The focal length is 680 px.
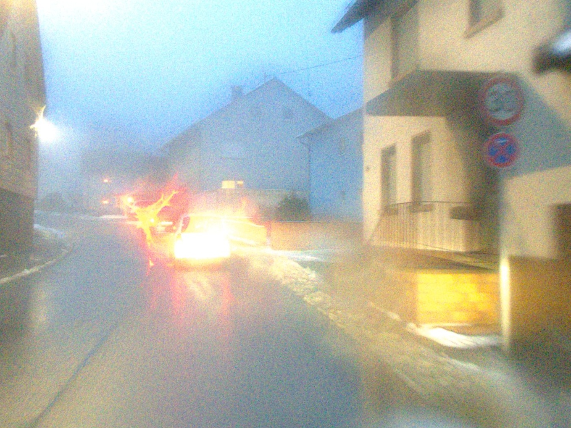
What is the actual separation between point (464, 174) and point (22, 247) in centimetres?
1652

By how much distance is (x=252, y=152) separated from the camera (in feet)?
162

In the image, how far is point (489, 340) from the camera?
8824 millimetres

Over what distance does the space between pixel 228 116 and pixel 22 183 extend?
27.8 m

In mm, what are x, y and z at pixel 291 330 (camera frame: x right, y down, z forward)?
(77, 1465, 8963)

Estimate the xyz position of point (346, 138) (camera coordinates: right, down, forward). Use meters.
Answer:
(3.21, -3.83, 36.33)

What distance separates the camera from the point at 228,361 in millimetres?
7379

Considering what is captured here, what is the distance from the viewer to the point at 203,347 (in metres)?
7.86

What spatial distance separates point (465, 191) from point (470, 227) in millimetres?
570

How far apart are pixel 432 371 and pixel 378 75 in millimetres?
9596

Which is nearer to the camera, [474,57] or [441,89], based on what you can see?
[441,89]

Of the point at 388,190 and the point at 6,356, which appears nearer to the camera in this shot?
the point at 6,356

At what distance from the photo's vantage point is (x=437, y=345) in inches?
334

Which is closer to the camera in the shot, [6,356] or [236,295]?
[6,356]

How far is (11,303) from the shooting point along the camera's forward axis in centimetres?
1153

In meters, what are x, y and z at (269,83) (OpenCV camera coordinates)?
(-1.21, -9.15, 49.85)

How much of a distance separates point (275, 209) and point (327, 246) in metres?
15.3

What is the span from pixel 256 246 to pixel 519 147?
668 inches

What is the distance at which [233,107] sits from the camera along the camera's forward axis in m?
48.9

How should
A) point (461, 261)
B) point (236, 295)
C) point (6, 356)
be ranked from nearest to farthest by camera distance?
point (6, 356), point (461, 261), point (236, 295)

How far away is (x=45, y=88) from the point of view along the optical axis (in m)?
25.6

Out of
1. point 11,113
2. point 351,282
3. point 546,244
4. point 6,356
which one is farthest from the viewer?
point 11,113

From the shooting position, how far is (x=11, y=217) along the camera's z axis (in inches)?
825
